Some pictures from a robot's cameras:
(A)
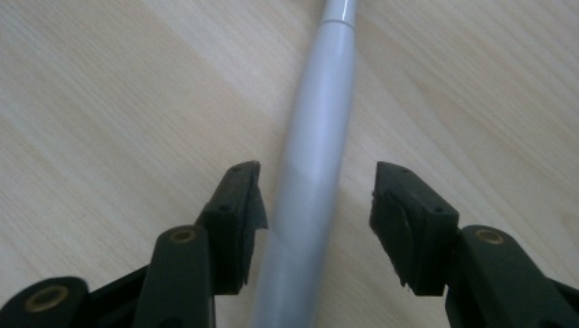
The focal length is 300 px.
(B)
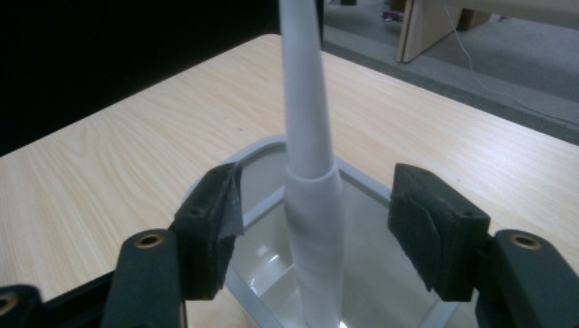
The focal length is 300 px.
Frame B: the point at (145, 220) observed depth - 26.8 cm
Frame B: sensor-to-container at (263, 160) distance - 16.4 cm
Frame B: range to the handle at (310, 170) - 9.2 cm
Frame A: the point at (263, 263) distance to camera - 11.5 cm
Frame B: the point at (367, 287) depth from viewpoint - 19.1 cm
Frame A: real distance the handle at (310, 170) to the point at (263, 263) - 4.1 cm
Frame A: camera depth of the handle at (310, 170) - 11.9 cm
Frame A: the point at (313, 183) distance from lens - 11.9 cm
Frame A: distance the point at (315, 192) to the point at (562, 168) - 12.6 cm
